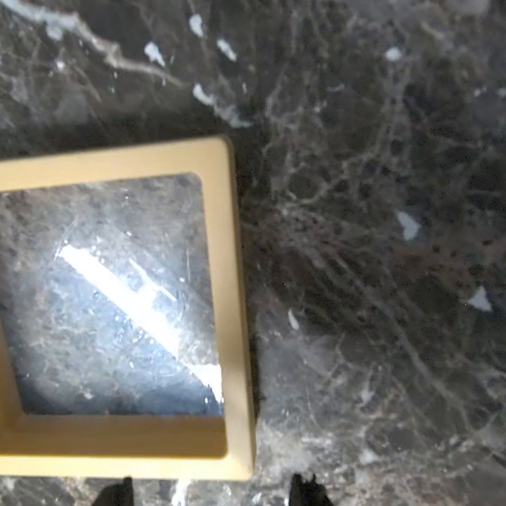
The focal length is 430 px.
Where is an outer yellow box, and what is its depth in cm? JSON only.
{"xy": [14, 442], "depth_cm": 13.7}
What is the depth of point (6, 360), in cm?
14.4
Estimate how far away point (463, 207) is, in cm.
11.2
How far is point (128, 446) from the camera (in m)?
0.130
